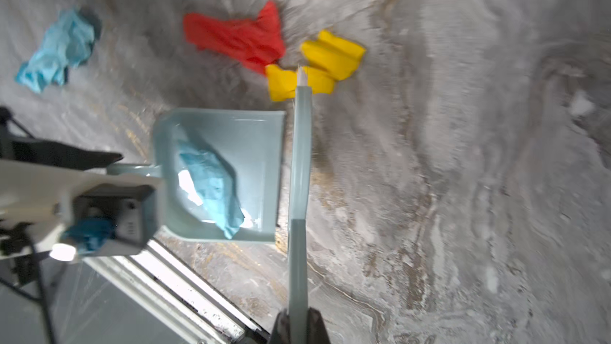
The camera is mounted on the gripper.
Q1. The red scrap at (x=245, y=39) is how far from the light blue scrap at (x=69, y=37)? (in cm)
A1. Roughly 16.7 centimetres in a straight line.

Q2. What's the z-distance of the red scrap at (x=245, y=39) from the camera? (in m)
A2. That's 0.221 metres.

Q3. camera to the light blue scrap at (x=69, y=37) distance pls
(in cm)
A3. 22.7 centimetres or so.

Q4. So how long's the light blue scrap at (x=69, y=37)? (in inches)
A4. 3.4 inches, roughly.

